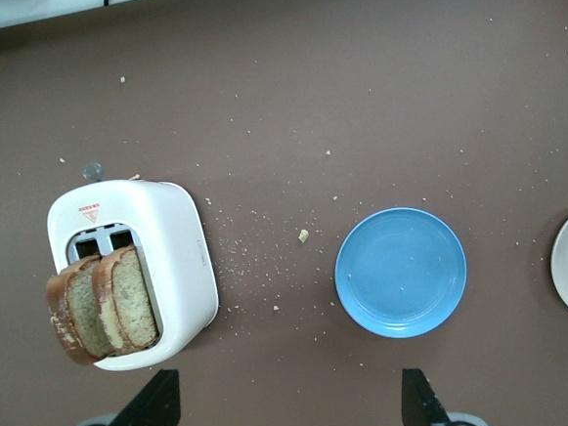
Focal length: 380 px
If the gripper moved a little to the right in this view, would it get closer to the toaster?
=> no
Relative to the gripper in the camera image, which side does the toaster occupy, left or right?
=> left
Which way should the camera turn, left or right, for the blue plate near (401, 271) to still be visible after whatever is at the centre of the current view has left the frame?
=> right
